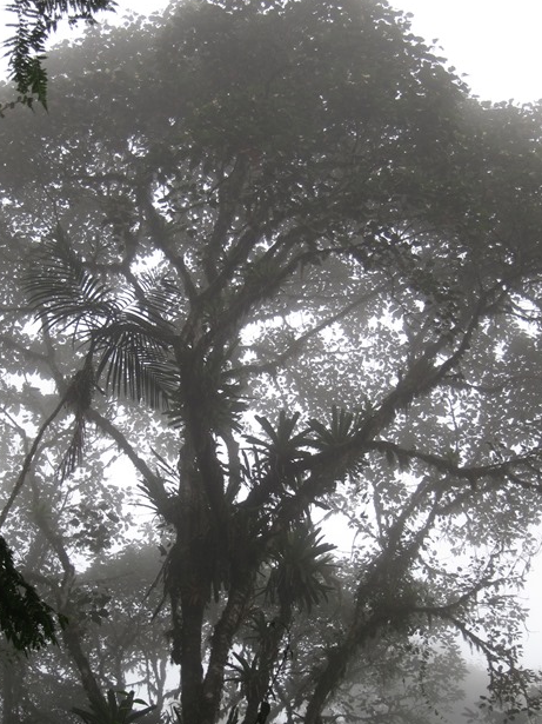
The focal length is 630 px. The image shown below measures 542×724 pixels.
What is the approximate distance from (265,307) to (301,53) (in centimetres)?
551

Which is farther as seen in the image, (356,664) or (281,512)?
(356,664)

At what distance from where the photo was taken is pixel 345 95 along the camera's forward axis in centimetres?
1012

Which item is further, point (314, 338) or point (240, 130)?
point (314, 338)

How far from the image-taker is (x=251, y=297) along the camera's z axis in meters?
9.79

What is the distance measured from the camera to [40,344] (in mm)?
15758

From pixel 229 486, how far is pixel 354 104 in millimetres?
6327

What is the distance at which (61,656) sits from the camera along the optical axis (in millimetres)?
16297

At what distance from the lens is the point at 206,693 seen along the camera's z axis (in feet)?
23.4

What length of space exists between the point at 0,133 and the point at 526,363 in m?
11.3

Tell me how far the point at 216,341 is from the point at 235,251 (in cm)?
159

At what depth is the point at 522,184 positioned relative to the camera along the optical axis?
9.98m

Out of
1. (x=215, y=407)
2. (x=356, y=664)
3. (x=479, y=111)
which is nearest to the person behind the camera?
(x=215, y=407)

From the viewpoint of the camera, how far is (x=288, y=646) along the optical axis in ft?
18.9

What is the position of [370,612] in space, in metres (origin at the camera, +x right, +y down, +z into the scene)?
(1.72, 4.30, 10.54)

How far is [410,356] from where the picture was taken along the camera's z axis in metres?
12.1

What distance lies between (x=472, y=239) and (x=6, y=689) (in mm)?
13115

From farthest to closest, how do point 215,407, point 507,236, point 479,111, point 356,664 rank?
point 356,664 → point 479,111 → point 507,236 → point 215,407

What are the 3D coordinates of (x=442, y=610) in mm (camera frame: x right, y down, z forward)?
(3008, 4348, 10736)

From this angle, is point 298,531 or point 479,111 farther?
point 479,111

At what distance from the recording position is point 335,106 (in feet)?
33.5

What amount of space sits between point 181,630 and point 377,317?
9616mm

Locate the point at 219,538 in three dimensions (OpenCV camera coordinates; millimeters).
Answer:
(-667, 2279, 8007)
